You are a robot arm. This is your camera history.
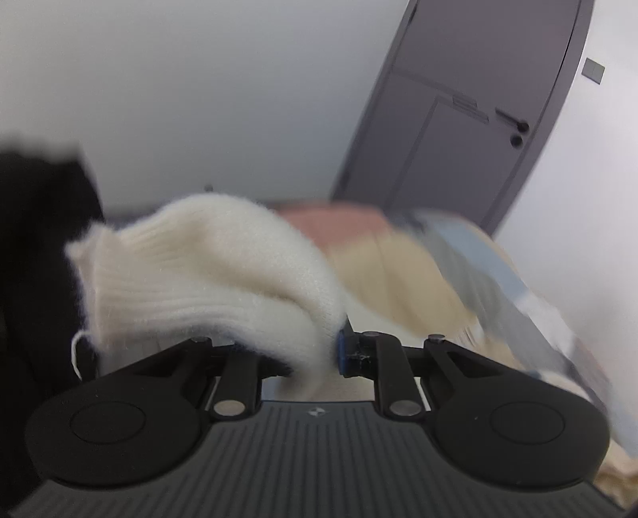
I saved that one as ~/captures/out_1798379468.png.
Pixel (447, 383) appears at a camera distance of 70 mm.
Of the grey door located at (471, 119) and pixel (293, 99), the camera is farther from pixel (293, 99).
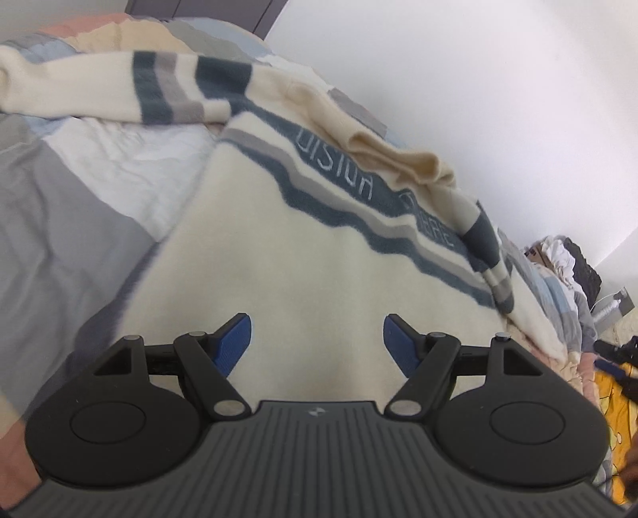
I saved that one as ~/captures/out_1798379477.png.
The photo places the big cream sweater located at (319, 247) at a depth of 271 mm.
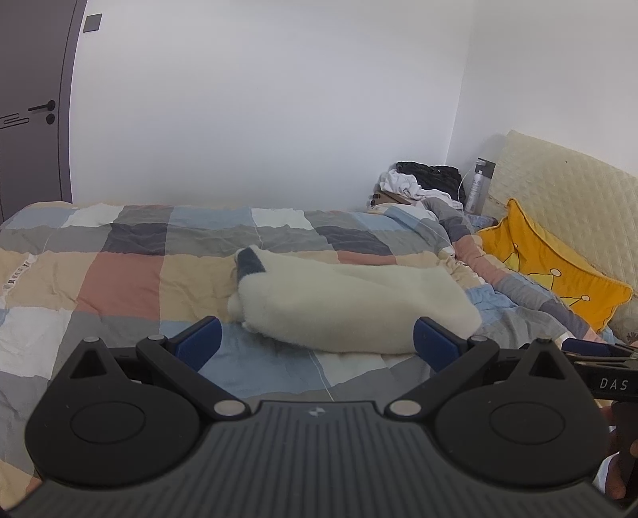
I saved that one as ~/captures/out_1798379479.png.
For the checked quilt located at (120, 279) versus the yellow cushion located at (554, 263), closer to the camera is the checked quilt.
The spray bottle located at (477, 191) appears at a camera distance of 1313 mm.
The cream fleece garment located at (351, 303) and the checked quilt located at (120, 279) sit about 479 mm from each other.
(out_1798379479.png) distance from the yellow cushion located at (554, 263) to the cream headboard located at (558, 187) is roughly 345 mm
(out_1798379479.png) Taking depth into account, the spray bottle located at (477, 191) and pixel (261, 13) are 1316 mm apart.
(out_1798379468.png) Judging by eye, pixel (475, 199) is 1153 mm from the camera.
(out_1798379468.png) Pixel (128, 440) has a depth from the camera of 42 mm.
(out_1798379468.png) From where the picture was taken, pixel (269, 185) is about 1545 mm away.
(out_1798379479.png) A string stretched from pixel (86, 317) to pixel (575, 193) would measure 1431 mm.
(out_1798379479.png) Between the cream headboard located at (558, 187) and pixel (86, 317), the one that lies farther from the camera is the cream headboard located at (558, 187).
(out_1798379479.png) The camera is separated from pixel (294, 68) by 1196 mm.
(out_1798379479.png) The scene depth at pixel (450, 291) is 548 mm.
